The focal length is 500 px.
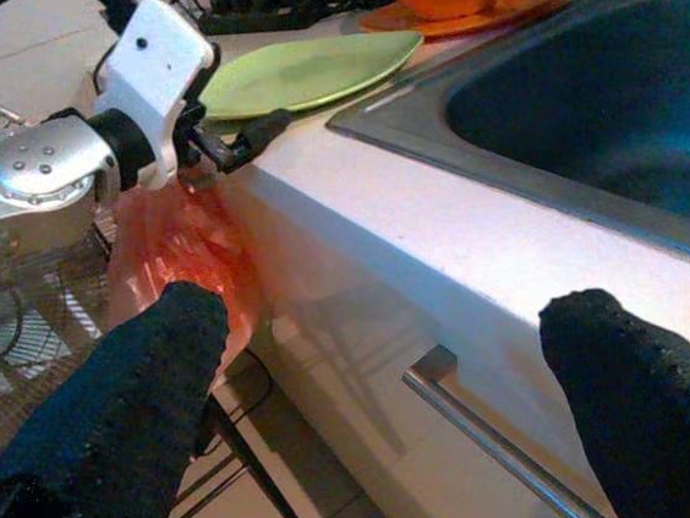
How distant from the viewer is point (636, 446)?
0.241 feet

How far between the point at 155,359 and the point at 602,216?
207 mm

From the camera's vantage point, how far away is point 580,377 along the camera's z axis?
8.8 centimetres

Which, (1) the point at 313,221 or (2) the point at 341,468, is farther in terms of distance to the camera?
(2) the point at 341,468

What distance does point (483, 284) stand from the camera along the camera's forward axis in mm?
208

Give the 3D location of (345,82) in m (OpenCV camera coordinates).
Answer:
(0.000, -0.159, 0.440)

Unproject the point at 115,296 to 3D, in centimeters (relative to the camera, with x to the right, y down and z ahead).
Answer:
(-25.4, 4.2, 54.0)

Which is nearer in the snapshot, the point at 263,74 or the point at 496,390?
the point at 496,390

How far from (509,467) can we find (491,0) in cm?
45.8

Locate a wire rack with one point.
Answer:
(12,330)

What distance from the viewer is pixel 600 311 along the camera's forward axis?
0.279 ft

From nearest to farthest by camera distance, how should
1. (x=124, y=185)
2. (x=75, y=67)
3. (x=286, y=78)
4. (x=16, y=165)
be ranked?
(x=16, y=165), (x=124, y=185), (x=286, y=78), (x=75, y=67)

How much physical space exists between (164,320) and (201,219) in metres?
0.481

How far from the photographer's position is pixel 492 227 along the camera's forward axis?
0.777 ft

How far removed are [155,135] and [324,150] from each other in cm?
11.8

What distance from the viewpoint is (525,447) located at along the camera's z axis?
234mm

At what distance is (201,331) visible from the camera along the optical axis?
3.57 inches

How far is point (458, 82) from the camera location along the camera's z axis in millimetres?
387
